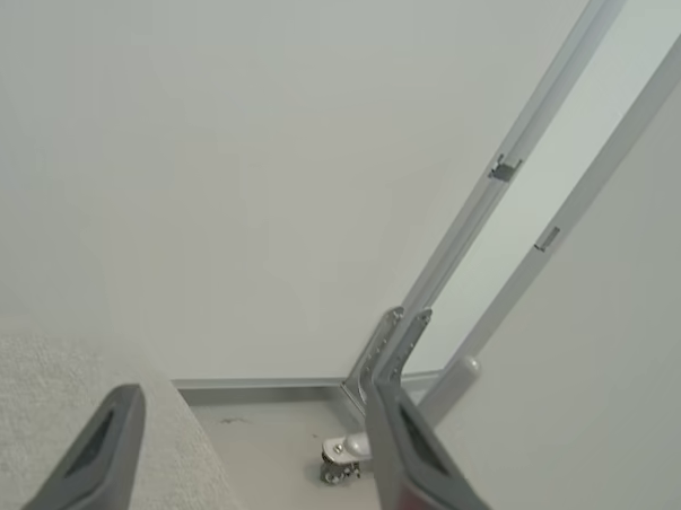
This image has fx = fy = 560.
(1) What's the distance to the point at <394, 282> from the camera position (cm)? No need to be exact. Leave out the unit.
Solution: 90
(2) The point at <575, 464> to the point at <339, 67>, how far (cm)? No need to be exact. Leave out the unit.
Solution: 53
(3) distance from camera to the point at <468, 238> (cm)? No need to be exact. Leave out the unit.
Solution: 88
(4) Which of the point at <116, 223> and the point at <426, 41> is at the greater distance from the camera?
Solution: point at <426, 41>
